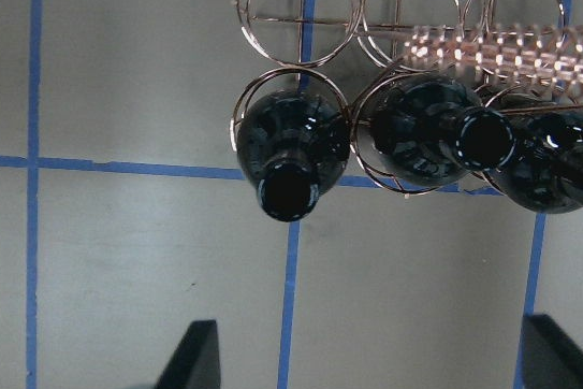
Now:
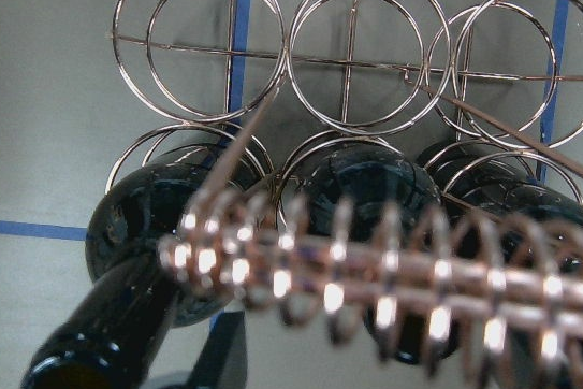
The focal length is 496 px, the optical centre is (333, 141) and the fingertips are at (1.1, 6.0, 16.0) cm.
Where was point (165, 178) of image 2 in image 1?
[284, 99]
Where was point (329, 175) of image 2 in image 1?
[399, 96]
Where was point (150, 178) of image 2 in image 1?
[273, 101]
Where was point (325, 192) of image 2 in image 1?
[398, 108]
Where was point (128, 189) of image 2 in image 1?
[259, 110]
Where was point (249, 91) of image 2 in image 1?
[317, 51]
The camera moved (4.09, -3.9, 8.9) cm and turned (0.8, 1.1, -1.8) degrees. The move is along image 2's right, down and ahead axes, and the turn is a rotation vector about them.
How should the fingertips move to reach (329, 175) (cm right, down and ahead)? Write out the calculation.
Match in image 1: (399, 96)
Lens distortion: small
Without the rotation = (399, 96) rotated by (-0.8, -1.1, 1.8) degrees = (391, 105)
Shift in y = 105 - 175 = -70 px
Pixels from centre = 105 - 141 = -36 px
Depth = (focal length × move down - pixels from centre × move ahead) / shift = (496 × (-3.9) - (-36) × 8.9) / (-70) = (-1934.4 - (-320.4)) / (-70) = -1614 / (-70) = 23.1 cm
Right of the camera = (x - centre x) × depth / focal length = (329 - 333) × 23.1 / 496 = -0.2 cm
Down from the camera = (y - centre y) × depth / focal length = (175 - 141) × 23.1 / 496 = 1.6 cm
From the fingertips = (right, down, depth) - fingertips = (-0.2, 1.6, 23.1) - (1.1, 6.0, 16.0) = (-1.3, -4.4, 7.1) cm
Between the fingers? no
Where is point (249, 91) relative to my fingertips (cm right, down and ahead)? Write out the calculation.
Match in image 1: (317, 51)
Lens distortion: small
Without the rotation = (317, 51) rotated by (-0.8, -1.1, 1.8) degrees = (310, 57)
Shift in x = 310 - 249 = 61 px
Pixels from centre = 310 - 333 = -23 px
Depth = (focal length × move right - pixels from centre × move ahead) / shift = (496 × 4.09 - (-23) × 8.9) / 61 = (2028.64 - (-204.7)) / 61 = 2233.34 / 61 = 36.6 cm
Right of the camera = (x - centre x) × depth / focal length = (249 - 333) × 36.6 / 496 = -6.2 cm
Down from the camera = (y - centre y) × depth / focal length = (91 - 141) × 36.6 / 496 = -3.7 cm
From the fingertips = (right, down, depth) - fingertips = (-6.2, -3.7, 36.6) - (1.1, 6.0, 16.0) = (-7.3, -9.7, 20.6) cm
Between the fingers? no
